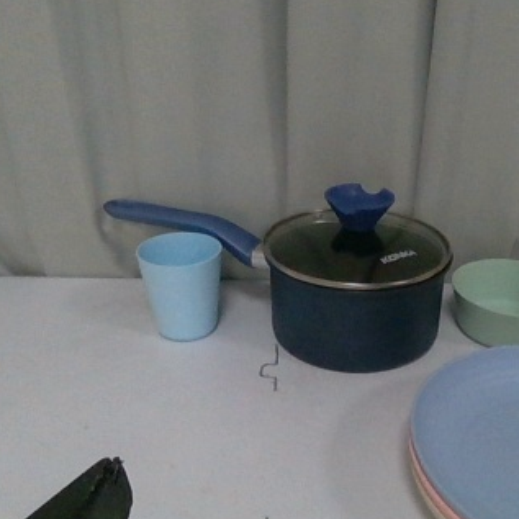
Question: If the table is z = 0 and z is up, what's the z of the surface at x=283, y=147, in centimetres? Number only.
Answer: 15.6

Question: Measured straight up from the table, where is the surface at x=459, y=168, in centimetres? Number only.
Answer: 14.0

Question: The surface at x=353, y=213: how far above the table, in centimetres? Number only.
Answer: 12.8

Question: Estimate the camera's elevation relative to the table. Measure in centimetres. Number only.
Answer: 32.6

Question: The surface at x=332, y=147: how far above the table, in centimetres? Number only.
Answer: 15.8

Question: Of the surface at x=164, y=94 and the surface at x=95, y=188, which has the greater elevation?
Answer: surface at x=164, y=94

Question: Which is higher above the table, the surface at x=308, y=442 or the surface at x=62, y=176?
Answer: surface at x=62, y=176

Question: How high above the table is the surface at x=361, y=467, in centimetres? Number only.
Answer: 0.0

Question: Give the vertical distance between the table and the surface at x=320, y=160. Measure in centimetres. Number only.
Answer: 14.6

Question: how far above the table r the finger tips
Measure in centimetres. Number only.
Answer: 25.6

